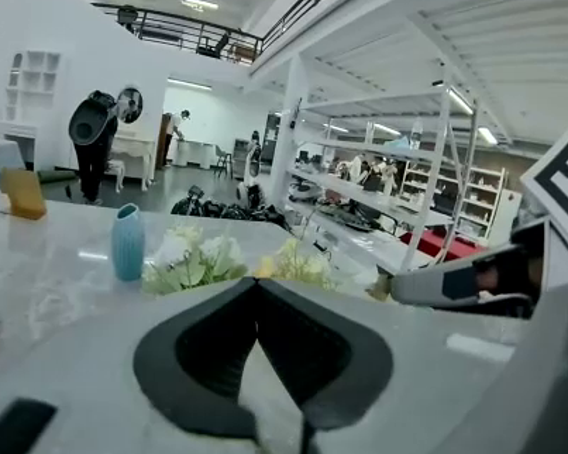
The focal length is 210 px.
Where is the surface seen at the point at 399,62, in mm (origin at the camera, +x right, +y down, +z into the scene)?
(1825, -2297, 2398)

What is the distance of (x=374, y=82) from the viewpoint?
341.7 centimetres

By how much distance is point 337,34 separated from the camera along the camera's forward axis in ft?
5.79

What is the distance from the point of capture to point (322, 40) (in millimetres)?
1934

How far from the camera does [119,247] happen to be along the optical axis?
278mm

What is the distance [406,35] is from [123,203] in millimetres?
3929

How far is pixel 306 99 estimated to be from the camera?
2.64 m

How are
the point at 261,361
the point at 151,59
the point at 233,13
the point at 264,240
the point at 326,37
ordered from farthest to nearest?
the point at 233,13
the point at 151,59
the point at 326,37
the point at 264,240
the point at 261,361

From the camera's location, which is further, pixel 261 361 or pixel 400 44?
pixel 400 44

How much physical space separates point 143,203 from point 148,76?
6.824 feet

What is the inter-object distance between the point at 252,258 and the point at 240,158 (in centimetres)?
487.0

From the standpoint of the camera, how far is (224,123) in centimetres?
474.2

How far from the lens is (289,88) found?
8.361 feet

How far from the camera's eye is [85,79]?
180.1 centimetres

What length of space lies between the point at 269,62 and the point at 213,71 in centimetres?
152.2

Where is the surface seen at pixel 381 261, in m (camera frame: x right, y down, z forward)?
(0.718, 0.273, 1.582)

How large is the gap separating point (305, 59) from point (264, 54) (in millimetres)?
1410

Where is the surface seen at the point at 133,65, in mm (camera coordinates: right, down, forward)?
(-2306, -2372, 2139)

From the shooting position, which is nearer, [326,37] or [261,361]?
[261,361]

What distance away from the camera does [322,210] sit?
2.47 meters

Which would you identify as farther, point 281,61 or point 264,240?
point 281,61

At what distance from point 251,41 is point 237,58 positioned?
0.66 meters

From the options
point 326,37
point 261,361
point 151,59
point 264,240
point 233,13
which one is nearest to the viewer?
point 261,361
